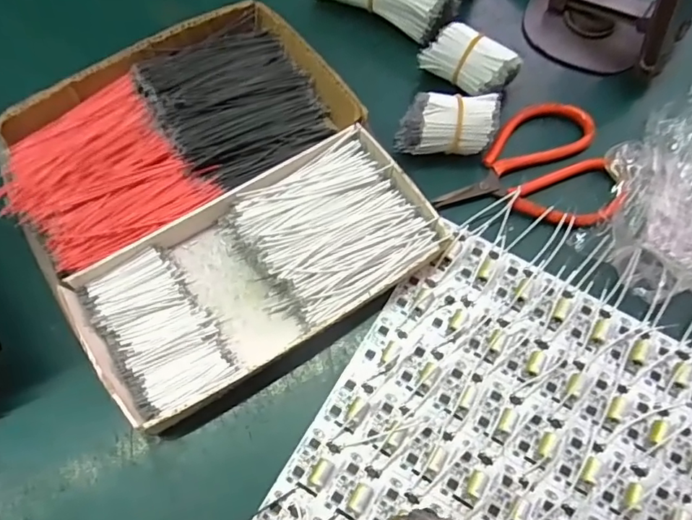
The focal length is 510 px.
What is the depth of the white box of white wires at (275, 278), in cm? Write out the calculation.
Opposite edges: (93, 367), (421, 192)
True span ≈ 20.2 cm
Span in pixels = √((421 - 93)² + (367 - 192)²) = 372 px
Depth = focal length · true span / span in pixels = 510 · 20.2 / 372 = 27.7 cm
